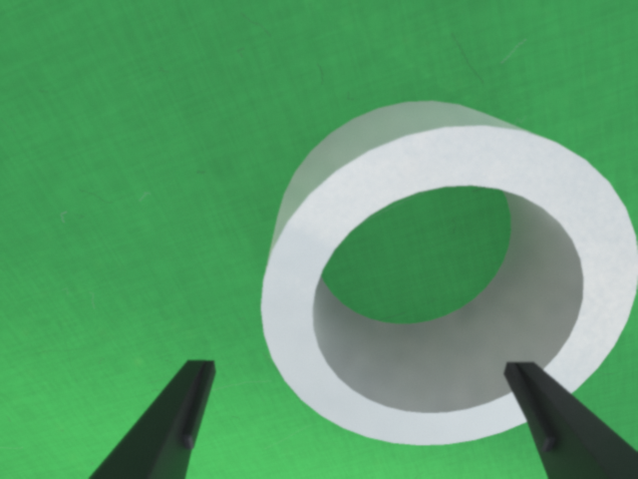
How far off is the surface at 48,257 from the surface at 254,361 (millimeters)?

93 mm

How far off is the surface at 249,78 from the surface at 62,340 (millimeters)?

137 mm

How far off is the surface at 435,449 from the surface at 400,142 (millimeters)?

173 mm

what is distance of the surface at 435,449 to the camera
Answer in millimeters.

212 mm

Which lies at a shorter distance from the camera: the surface at 249,78 or the surface at 62,340?

the surface at 249,78

Of the two, the surface at 48,257 and the surface at 605,87, which one is farther back?

the surface at 48,257

please estimate depth for the surface at 400,142
Answer in millimeters.

100 mm

